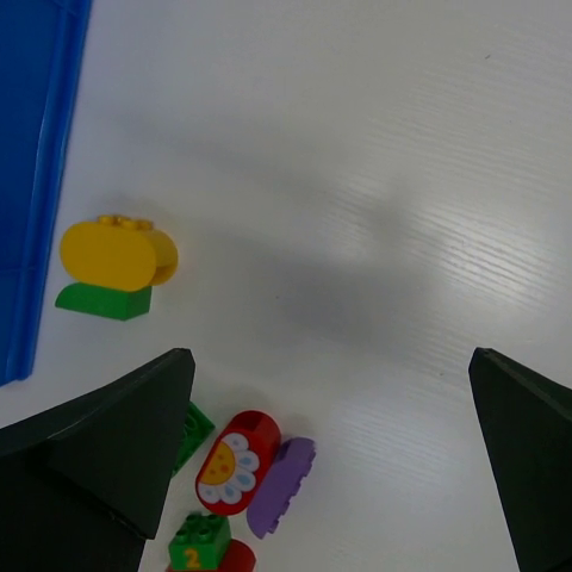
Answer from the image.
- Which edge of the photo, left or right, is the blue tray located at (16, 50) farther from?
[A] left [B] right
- B
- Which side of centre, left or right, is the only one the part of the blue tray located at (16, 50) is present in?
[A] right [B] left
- B
